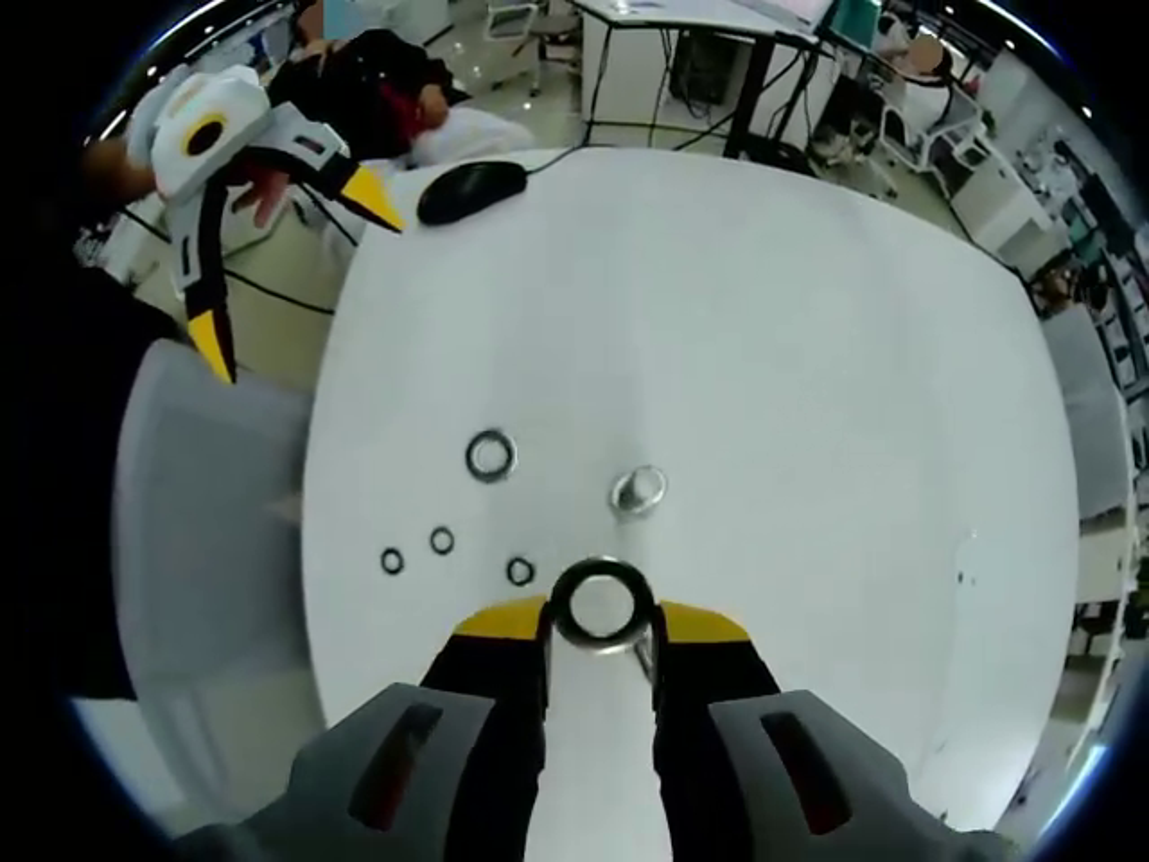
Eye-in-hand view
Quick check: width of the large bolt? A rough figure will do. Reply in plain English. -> I'd put it at 26 mm.
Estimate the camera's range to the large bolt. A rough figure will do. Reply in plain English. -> Looks like 217 mm.
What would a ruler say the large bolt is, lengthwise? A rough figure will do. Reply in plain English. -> Best guess, 38 mm.
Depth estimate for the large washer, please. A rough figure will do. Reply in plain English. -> 221 mm.
